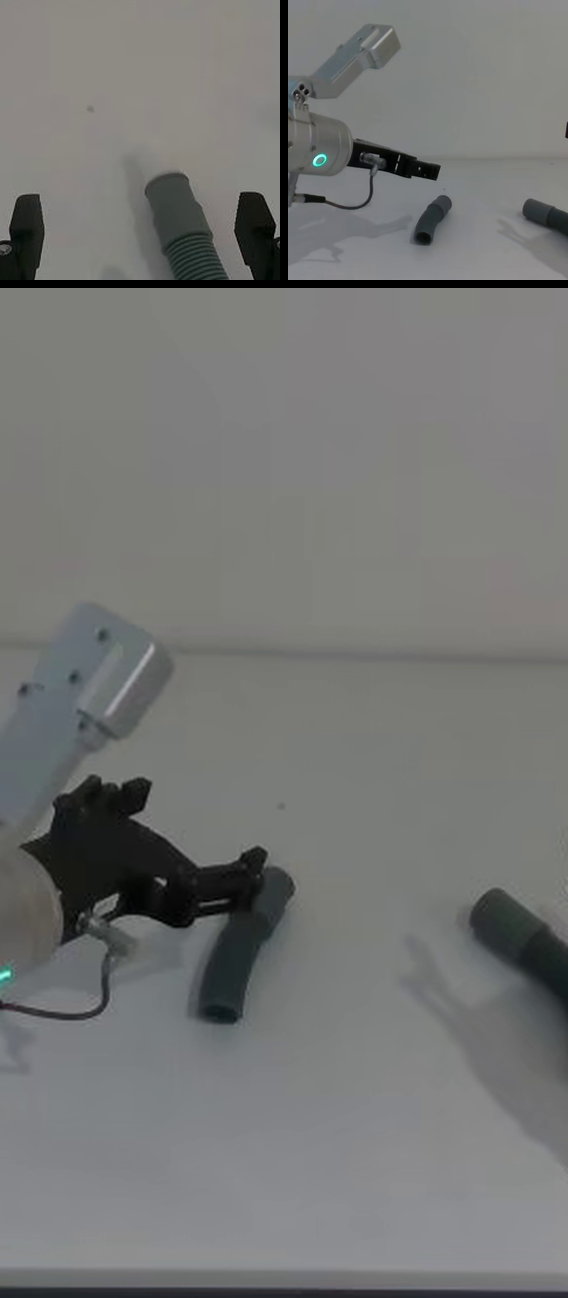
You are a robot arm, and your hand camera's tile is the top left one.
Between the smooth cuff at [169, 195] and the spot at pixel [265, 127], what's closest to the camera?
the smooth cuff at [169, 195]
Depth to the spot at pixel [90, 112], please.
around 286 mm
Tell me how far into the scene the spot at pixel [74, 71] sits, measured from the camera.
around 304 mm
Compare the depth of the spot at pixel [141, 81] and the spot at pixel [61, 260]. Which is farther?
the spot at pixel [141, 81]
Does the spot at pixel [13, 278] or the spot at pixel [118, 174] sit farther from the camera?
the spot at pixel [118, 174]
